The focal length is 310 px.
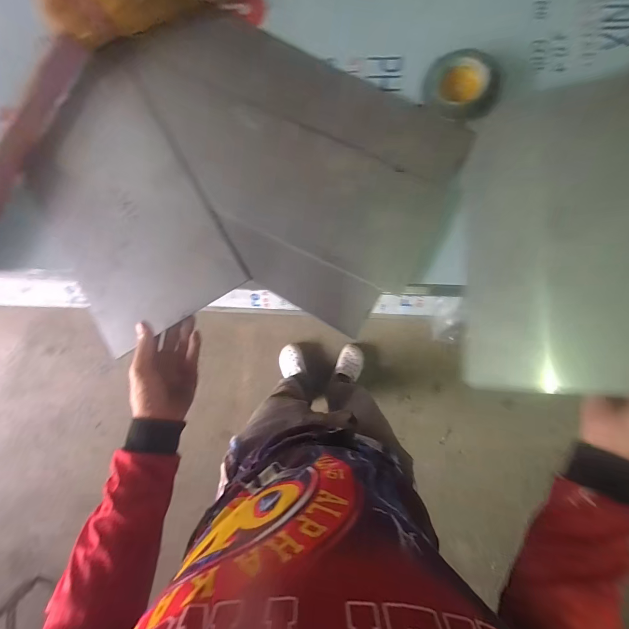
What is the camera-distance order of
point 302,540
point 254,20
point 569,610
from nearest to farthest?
point 302,540 < point 569,610 < point 254,20

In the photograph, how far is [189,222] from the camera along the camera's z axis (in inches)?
16.94

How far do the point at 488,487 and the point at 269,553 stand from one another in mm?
1367

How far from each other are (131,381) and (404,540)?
0.349 meters

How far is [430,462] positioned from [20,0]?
1.739m

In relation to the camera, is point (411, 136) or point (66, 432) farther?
point (66, 432)

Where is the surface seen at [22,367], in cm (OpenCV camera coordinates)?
(-144.6, 26.4, 152.7)

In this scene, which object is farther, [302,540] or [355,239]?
[355,239]

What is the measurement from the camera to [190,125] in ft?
1.431

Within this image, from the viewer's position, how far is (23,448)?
1.421 metres

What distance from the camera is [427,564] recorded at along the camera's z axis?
8.84 inches

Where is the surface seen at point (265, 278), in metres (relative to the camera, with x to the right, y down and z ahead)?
(-0.067, -0.049, 0.418)

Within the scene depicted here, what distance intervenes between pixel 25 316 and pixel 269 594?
1915 millimetres

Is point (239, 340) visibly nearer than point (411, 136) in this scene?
No

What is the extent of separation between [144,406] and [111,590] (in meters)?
0.182

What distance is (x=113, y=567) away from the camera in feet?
1.065

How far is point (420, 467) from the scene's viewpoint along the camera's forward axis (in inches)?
53.45

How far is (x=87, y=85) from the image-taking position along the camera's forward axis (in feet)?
1.470

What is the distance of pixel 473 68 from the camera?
0.403m

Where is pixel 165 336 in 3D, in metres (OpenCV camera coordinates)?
(-0.220, 0.033, 0.456)

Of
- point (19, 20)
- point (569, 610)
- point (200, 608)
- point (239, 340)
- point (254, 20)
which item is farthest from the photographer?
point (239, 340)

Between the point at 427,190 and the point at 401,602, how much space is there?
16.29 inches

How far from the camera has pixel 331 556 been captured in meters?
0.213
